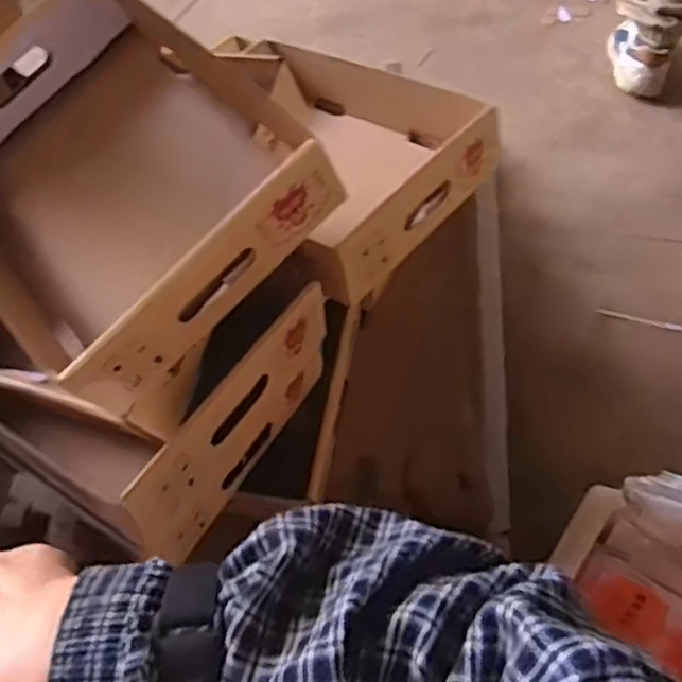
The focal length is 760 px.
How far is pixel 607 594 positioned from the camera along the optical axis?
2.264ft

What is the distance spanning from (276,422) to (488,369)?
34.6 cm

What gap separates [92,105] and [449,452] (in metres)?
0.473

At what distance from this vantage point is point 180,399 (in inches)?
22.27

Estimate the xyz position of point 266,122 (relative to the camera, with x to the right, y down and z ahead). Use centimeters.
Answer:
(-5.9, -17.5, 58.4)

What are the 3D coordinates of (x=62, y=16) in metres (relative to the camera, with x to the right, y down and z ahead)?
(-0.239, -0.278, 0.611)

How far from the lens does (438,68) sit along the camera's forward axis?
3.897 ft

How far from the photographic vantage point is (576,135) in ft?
3.636

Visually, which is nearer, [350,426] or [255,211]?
[255,211]

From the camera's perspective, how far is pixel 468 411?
0.813 m

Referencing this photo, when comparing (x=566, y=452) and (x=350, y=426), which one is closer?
(x=350, y=426)

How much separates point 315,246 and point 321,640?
0.356 metres

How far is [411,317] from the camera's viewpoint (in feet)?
2.780

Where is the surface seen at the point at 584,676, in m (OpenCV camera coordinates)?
(0.074, 0.100, 0.248)

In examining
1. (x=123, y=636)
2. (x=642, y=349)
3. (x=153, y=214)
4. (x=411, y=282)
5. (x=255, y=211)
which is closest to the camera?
(x=123, y=636)

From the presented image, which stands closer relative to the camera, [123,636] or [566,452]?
[123,636]

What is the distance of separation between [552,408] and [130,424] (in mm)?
635

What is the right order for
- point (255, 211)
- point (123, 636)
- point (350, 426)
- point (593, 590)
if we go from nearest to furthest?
point (123, 636), point (255, 211), point (593, 590), point (350, 426)

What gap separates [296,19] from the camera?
1.292 m

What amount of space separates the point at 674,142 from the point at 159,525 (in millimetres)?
940

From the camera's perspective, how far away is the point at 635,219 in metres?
1.046

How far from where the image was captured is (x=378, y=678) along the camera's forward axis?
28.3cm

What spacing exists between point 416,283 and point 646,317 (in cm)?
32.5
